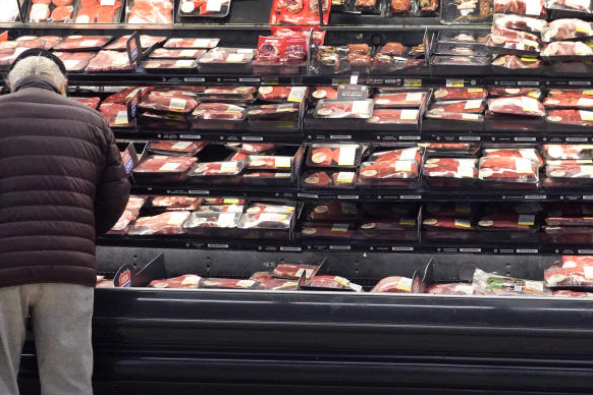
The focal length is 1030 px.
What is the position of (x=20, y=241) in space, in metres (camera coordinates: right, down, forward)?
(-0.98, 0.16, 3.70)

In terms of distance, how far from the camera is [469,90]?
5.01 meters

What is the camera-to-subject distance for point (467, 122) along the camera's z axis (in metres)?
4.70

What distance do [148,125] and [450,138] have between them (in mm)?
1411

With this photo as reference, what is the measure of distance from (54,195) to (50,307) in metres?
0.41

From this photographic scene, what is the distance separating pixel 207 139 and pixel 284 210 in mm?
489

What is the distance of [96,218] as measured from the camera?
398cm

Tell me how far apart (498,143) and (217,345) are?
1699 mm

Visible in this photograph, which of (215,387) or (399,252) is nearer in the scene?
(215,387)

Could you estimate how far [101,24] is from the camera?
5.16 meters

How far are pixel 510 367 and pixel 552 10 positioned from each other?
1.87m

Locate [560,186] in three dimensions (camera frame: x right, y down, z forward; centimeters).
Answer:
(119, -5, 459)

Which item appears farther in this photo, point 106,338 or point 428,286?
point 428,286

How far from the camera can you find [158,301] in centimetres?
408

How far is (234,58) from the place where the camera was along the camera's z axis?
4.87 meters

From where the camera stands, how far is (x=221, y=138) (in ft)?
15.8

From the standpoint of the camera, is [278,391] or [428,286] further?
[428,286]

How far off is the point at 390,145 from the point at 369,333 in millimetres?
1405

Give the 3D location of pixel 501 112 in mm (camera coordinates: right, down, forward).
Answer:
(946, -392, 4721)

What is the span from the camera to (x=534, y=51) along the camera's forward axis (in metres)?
4.65

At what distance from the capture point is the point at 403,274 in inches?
196
